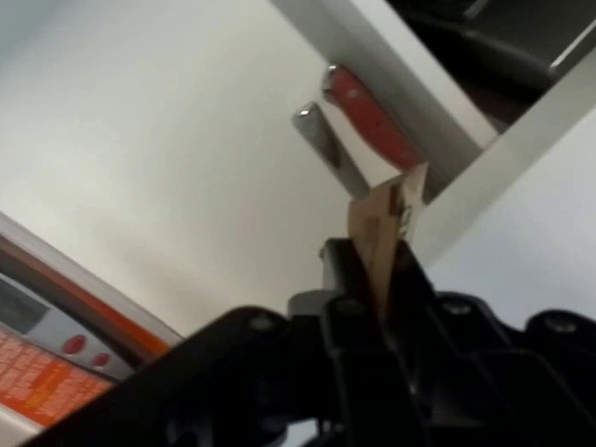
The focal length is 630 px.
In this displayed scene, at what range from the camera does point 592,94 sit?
31.2 cm

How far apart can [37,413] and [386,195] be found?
0.396 m

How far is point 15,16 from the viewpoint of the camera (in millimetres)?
352

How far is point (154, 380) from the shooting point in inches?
4.00

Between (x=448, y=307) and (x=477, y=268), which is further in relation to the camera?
(x=477, y=268)

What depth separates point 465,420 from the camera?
107mm

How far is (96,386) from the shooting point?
0.458m

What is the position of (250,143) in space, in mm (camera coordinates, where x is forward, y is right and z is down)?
(419, -33, -54)

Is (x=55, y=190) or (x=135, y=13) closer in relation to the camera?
(x=135, y=13)

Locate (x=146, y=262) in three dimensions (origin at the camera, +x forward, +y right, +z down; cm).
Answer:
(43.4, -10.7, 2.7)

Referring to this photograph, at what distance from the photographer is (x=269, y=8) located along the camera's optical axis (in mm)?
389

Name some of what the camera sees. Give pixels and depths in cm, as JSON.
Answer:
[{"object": "packaged thermometer", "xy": [17, 305], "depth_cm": 39.2}, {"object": "sachet", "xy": [380, 219], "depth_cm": 15.9}]

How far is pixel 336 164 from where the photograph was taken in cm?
44.0

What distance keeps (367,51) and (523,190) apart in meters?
0.124

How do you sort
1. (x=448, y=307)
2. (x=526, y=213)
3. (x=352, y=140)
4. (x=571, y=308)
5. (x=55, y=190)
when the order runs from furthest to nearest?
(x=352, y=140)
(x=55, y=190)
(x=571, y=308)
(x=526, y=213)
(x=448, y=307)

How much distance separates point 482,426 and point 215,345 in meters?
0.046

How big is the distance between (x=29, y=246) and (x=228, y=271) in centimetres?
13.9

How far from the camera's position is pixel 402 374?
0.330 feet
